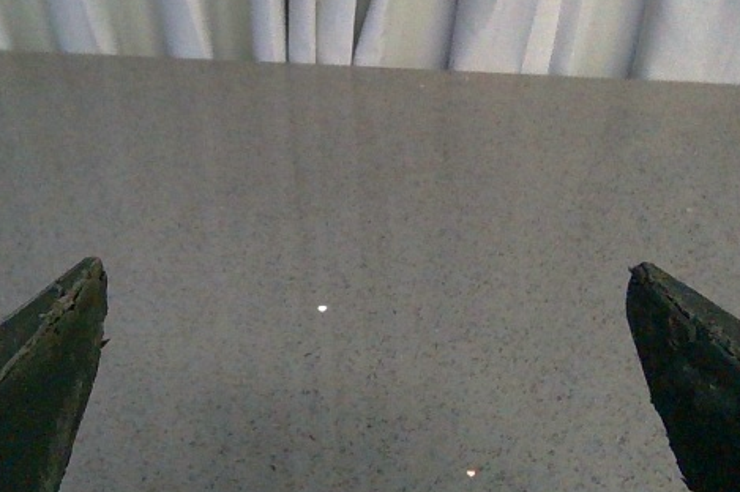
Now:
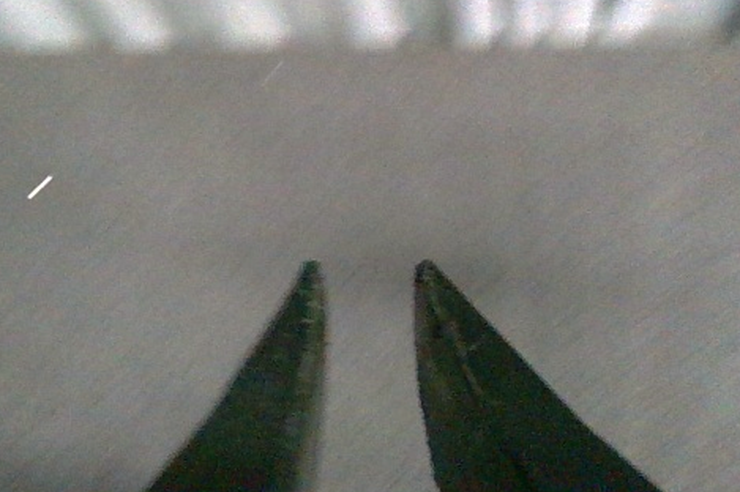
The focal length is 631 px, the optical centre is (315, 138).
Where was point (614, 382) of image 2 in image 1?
[325, 228]
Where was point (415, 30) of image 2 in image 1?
[225, 57]
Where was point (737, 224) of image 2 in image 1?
[421, 153]
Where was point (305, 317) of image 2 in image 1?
on the gripper
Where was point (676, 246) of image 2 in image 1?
[380, 163]
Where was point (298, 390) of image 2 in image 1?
on the gripper
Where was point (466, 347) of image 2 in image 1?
on the gripper
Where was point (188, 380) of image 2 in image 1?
out of view
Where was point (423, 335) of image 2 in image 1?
on the gripper
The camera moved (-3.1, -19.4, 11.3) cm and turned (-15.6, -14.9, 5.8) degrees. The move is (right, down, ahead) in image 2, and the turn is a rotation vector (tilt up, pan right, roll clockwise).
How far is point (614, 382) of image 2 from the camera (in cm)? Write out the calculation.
Same point in image 1: (325, 228)
Lens distortion: small
Corrected for the turn = (325, 228) rotated by (15.6, 14.9, -5.8) degrees = (495, 44)
Disparity in y = 44 - 382 = -338 px
Pixels from centre = 44 - 138 = -94 px
Depth = (focal length × move down - pixels from centre × move ahead) / disparity = (631 × (-19.4) - (-94) × 11.3) / (-338) = (-12241.4 - (-1062.2)) / (-338) = -11179.2 / (-338) = 33.1 cm
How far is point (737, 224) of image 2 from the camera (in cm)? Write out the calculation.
Same point in image 1: (421, 153)
Lens distortion: small
Corrected for the turn = (421, 153) rotated by (15.6, 14.9, -5.8) degrees = (601, -51)
Disparity in y = -51 - 224 = -275 px
Pixels from centre = -51 - 138 = -189 px
Depth = (focal length × move down - pixels from centre × move ahead) / disparity = (631 × (-19.4) - (-189) × 11.3) / (-275) = (-12241.4 - (-2135.7)) / (-275) = -10105.7 / (-275) = 36.7 cm
